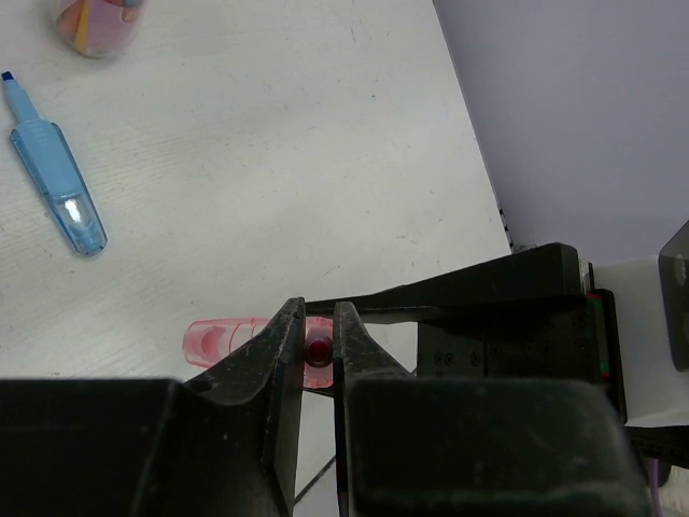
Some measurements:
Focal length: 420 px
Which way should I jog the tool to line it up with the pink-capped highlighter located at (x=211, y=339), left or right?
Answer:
left
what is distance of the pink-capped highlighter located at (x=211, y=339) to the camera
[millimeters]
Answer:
185 mm
